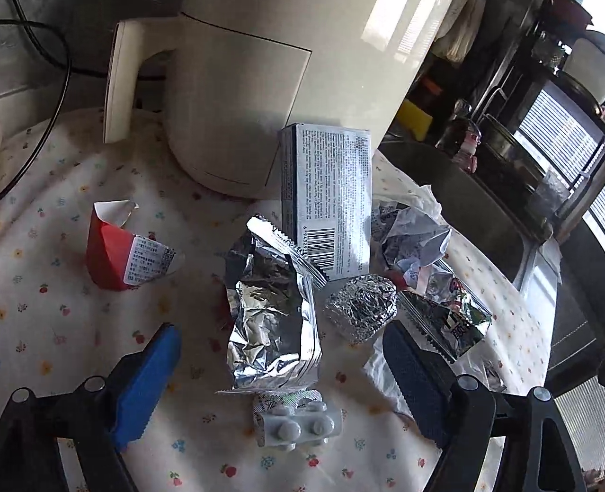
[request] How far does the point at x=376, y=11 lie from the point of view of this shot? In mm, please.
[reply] 135 mm.
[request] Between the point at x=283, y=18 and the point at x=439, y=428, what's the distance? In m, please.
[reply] They're about 0.199 m apart.
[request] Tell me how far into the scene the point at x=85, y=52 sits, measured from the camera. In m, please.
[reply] I'd say 0.208 m.
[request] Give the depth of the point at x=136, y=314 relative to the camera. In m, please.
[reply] Close to 0.143 m.
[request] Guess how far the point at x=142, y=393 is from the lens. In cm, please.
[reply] The point at x=142, y=393 sits about 6.9 cm away.
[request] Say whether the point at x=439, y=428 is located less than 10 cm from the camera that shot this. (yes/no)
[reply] Yes
